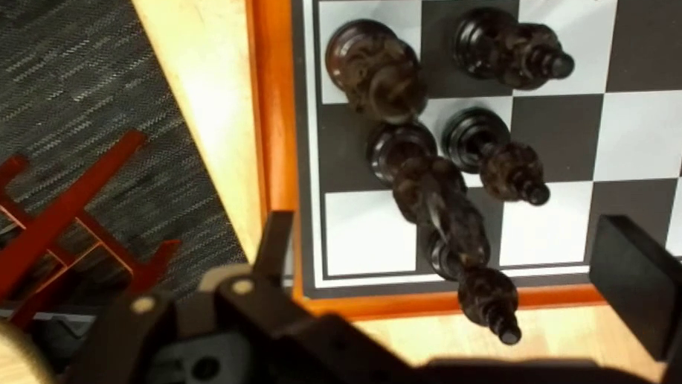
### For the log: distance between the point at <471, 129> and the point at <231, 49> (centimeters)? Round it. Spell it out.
eleven centimetres

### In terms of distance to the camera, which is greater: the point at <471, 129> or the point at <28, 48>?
the point at <28, 48>

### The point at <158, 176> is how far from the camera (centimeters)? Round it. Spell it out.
one hundred thirty centimetres

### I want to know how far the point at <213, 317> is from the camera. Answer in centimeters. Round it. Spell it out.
eleven centimetres

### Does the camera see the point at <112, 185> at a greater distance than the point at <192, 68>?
yes

